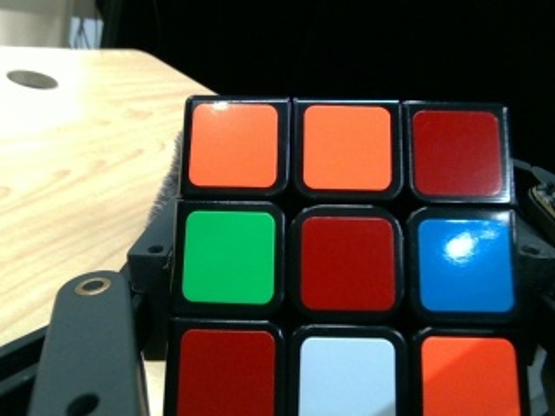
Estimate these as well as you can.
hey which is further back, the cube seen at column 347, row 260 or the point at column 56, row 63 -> I think the point at column 56, row 63.
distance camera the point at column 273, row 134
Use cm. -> Roughly 7.5 centimeters.
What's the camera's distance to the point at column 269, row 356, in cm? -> The camera is 6.9 centimeters from the point at column 269, row 356.
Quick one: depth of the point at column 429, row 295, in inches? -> Looks like 2.7 inches.
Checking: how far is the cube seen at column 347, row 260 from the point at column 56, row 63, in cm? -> Around 53.4 centimeters, point to point.
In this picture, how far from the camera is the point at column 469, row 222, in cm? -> The camera is 6.9 centimeters from the point at column 469, row 222.
